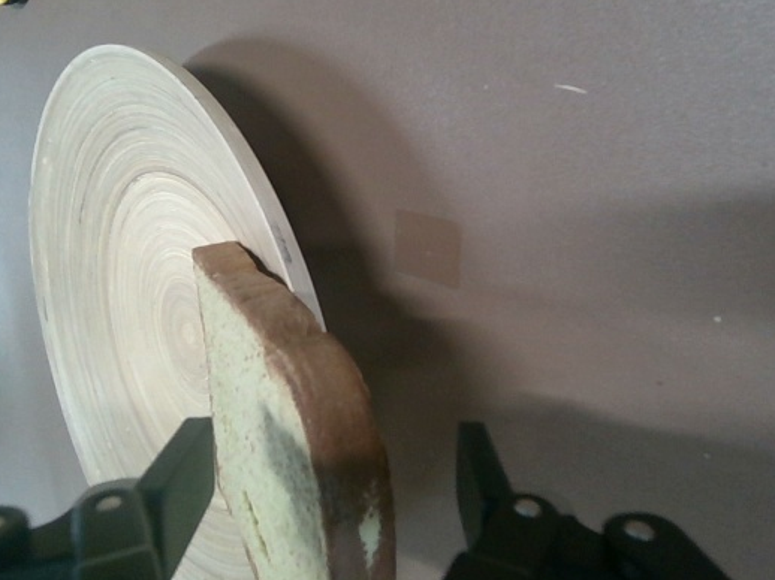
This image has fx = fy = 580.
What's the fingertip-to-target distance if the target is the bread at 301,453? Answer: Approx. 23 millimetres
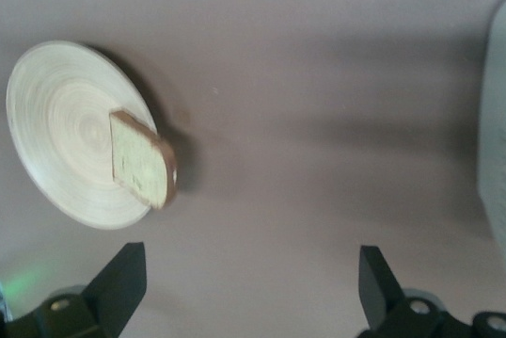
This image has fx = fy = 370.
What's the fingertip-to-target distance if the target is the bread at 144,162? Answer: Approx. 378 millimetres
